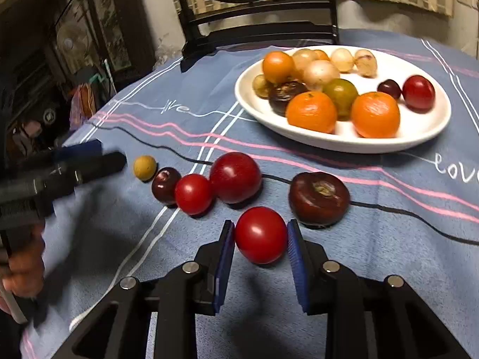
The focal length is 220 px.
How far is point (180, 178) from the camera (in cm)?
17.4
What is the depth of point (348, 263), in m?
0.117
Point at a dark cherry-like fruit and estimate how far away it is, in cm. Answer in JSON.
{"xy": [166, 185], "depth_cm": 16.3}
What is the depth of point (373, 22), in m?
0.724
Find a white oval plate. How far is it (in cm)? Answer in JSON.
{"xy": [335, 145], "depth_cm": 15.1}
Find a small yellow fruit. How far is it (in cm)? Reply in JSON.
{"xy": [145, 168], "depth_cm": 19.7}
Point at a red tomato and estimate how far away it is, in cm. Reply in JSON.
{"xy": [261, 235], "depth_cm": 11.0}
